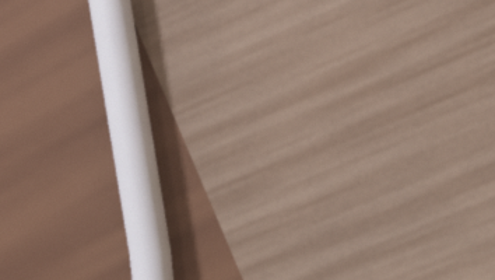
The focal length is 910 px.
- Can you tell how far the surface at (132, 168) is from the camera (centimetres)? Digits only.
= 14.6
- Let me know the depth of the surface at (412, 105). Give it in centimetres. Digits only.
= 14.8
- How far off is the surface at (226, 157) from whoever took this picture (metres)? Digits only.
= 0.151
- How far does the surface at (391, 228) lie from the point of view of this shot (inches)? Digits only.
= 5.9
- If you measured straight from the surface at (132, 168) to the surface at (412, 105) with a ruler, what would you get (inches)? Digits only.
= 1.8
